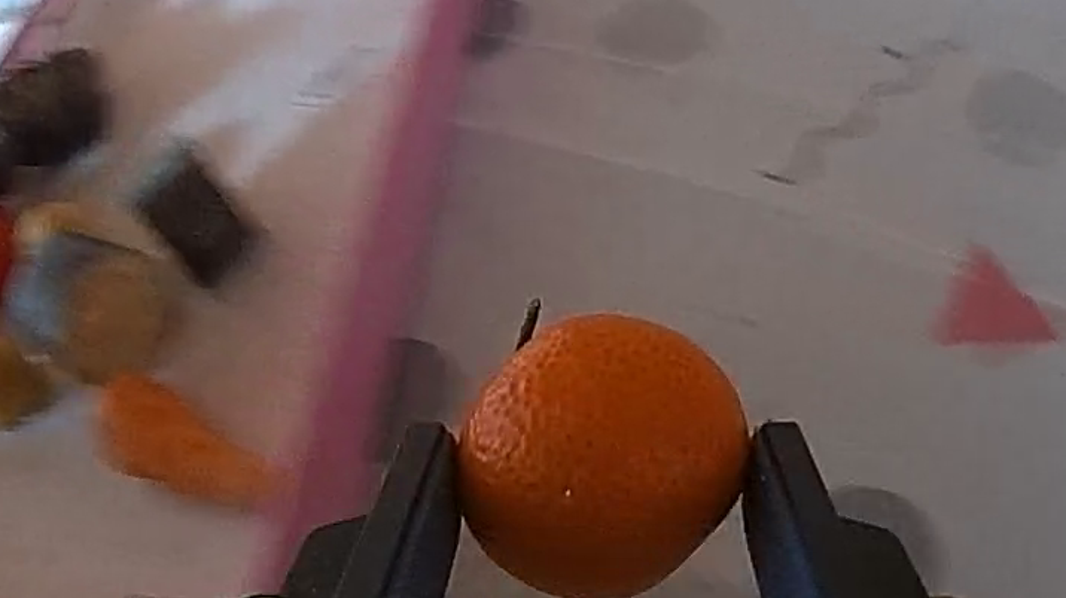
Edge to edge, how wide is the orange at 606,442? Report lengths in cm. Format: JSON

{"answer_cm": 3.6}

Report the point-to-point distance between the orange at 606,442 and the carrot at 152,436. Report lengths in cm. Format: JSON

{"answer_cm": 12.2}

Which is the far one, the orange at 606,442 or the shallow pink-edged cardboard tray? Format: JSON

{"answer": "shallow pink-edged cardboard tray"}

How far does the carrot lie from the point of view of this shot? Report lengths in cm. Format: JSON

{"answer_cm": 17.5}

